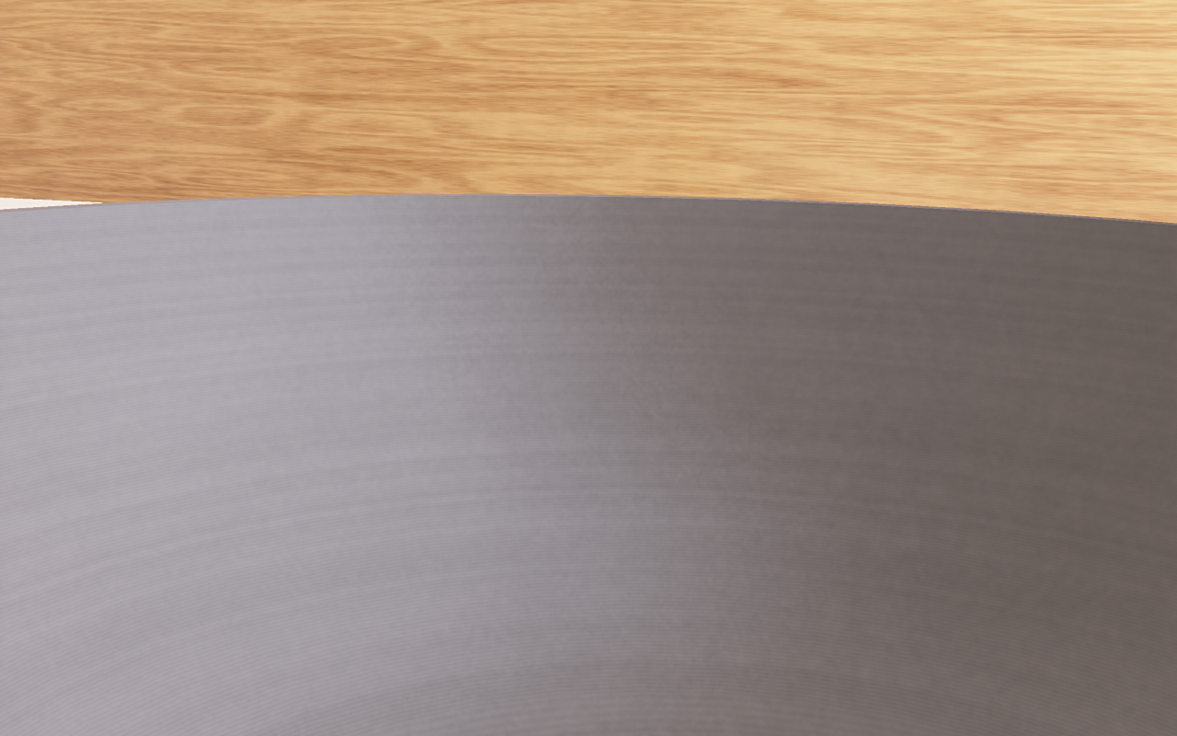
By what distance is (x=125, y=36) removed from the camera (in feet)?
9.87

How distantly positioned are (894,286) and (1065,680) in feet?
0.18

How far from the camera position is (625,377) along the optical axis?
0.19 metres

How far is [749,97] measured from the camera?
8.272 ft

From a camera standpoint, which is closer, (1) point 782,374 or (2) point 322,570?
(2) point 322,570

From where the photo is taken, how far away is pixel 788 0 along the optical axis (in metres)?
2.47

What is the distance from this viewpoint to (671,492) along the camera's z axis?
0.592ft

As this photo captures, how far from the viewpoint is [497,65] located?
2.69 metres

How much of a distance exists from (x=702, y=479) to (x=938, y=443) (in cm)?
2.9

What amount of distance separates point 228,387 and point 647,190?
2480 millimetres

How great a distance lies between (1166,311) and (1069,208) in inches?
90.62

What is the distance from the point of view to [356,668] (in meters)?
0.16

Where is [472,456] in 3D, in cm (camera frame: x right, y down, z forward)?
(-1.4, 1.1, 17.9)

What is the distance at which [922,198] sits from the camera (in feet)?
8.00

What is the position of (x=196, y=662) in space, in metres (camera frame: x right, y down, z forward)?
(-0.040, 0.030, 0.149)

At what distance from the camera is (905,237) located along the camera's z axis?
0.19m

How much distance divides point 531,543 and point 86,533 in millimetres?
51

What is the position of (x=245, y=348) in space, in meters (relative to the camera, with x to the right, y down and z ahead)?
(-0.040, -0.002, 0.172)

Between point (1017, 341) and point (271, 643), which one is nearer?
point (271, 643)

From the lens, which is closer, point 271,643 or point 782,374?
point 271,643
